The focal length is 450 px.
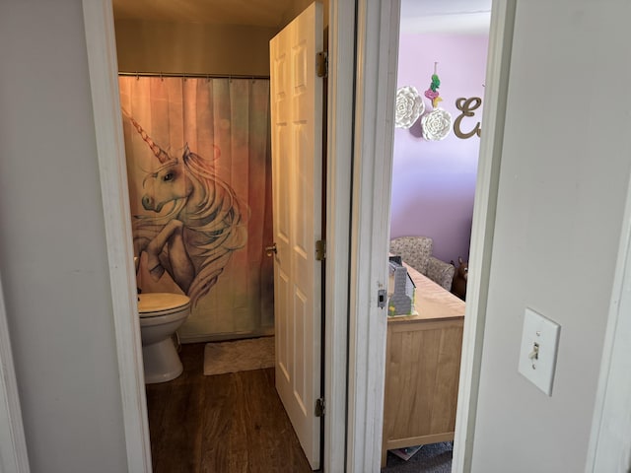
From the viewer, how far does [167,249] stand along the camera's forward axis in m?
3.25

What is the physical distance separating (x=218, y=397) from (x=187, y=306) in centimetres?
61

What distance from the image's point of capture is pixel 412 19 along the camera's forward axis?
312 cm

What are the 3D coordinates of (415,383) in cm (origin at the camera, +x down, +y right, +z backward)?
(67, 45, -205)

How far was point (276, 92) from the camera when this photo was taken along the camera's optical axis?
89.3 inches

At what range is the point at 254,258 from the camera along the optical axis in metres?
3.39

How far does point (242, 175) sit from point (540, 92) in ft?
8.83

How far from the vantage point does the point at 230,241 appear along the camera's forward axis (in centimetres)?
333

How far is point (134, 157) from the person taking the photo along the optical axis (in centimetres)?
304

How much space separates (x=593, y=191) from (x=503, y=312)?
278mm

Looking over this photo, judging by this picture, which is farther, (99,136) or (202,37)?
(202,37)

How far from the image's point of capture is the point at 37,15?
1.26m

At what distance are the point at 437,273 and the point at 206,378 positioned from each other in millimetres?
2055

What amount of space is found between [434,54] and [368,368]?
2.88 m

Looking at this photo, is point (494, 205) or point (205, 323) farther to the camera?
point (205, 323)

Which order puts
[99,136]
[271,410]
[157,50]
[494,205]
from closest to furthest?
[494,205] < [99,136] < [271,410] < [157,50]

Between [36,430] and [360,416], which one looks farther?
[360,416]

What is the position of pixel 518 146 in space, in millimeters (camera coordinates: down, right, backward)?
(-149, 334, -745)

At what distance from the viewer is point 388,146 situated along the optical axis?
157cm

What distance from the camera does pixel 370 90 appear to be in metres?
1.51

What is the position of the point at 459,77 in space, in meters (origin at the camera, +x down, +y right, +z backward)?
(-1.32, 1.20, -3.75)

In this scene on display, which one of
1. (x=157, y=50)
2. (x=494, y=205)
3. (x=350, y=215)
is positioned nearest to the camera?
(x=494, y=205)

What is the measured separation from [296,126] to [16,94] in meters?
1.03
